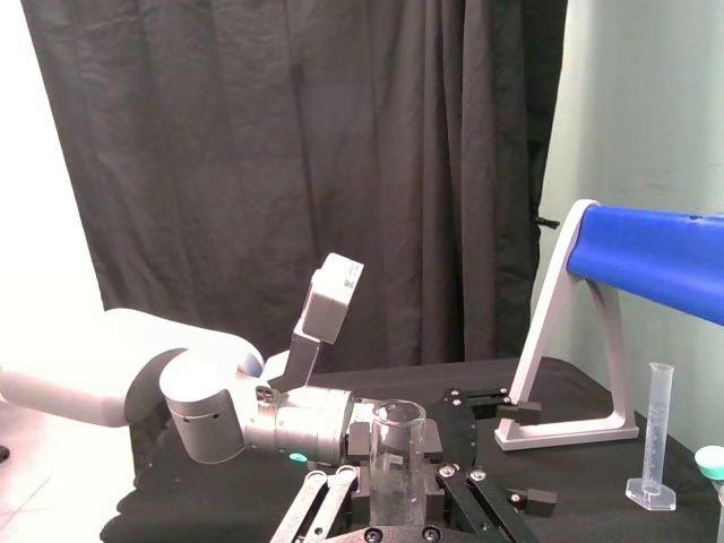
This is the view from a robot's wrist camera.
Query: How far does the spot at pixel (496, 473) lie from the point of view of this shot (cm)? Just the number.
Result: 46.8
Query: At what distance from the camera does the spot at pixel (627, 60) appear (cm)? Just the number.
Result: 92.0
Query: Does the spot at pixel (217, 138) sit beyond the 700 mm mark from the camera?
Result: Yes
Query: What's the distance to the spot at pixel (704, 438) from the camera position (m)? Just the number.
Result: 0.809
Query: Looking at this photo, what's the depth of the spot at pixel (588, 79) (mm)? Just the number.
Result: 1052
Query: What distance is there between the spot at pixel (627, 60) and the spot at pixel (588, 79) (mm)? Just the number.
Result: 134
